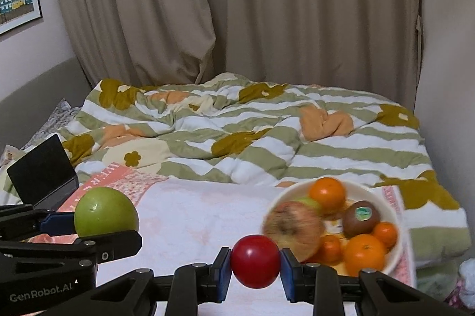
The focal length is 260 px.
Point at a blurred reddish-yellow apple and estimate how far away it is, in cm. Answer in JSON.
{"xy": [292, 230], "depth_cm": 27.8}
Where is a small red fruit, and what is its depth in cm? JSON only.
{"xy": [255, 266], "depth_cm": 12.9}
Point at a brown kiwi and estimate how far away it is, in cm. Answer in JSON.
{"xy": [362, 216], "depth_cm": 33.6}
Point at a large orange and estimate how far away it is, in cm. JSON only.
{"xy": [328, 191], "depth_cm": 37.0}
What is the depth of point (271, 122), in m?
0.968
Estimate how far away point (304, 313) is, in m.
0.291
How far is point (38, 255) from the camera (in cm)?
9.5
